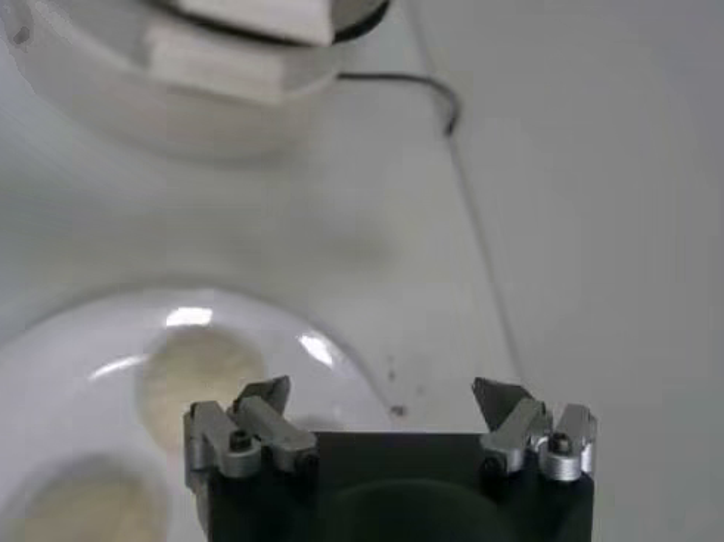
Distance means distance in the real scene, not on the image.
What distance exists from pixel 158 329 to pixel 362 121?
0.323 meters

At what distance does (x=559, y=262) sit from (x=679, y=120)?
0.495 ft

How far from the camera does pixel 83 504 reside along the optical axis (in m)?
0.277

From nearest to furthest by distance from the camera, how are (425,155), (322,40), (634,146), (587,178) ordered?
(322,40) < (634,146) < (587,178) < (425,155)

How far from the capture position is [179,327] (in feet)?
1.100

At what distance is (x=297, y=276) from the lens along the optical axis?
16.36 inches

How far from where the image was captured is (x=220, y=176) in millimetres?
423

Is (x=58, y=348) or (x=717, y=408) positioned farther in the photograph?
(x=717, y=408)

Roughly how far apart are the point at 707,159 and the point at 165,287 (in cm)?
40.3

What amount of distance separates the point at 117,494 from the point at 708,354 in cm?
40.4

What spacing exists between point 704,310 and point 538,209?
0.580 ft

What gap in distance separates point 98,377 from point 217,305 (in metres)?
0.088

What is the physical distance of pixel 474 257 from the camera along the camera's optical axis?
20.79 inches

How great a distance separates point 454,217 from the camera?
0.540 meters

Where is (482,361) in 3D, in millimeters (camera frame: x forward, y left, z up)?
(470, -116, -87)

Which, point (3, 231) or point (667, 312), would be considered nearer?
point (3, 231)

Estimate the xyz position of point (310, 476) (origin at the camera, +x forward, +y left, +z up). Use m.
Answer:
(0.142, 0.015, -0.060)

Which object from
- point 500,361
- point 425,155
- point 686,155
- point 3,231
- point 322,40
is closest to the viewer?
point 322,40

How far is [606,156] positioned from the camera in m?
0.420

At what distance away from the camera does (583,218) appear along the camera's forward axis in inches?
17.27

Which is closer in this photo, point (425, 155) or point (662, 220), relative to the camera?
point (662, 220)

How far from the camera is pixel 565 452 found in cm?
14.8

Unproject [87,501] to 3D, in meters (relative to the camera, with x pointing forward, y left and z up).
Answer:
(0.279, 0.159, -0.133)
